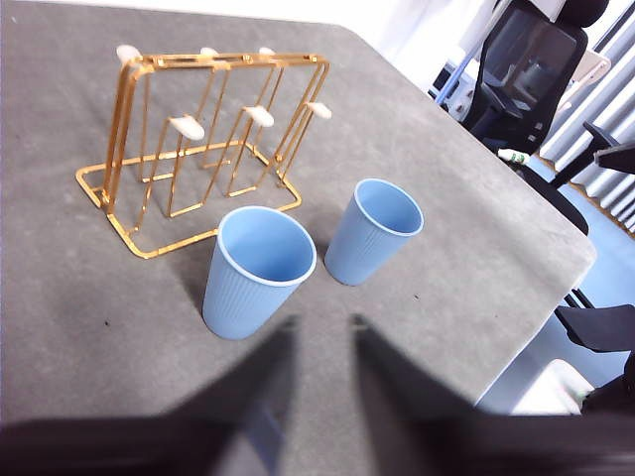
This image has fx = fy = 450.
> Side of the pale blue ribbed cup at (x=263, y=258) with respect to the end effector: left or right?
left
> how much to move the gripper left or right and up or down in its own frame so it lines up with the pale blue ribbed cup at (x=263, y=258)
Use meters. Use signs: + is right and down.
(-0.058, 0.092)
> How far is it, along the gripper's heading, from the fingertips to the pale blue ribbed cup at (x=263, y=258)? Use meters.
0.271
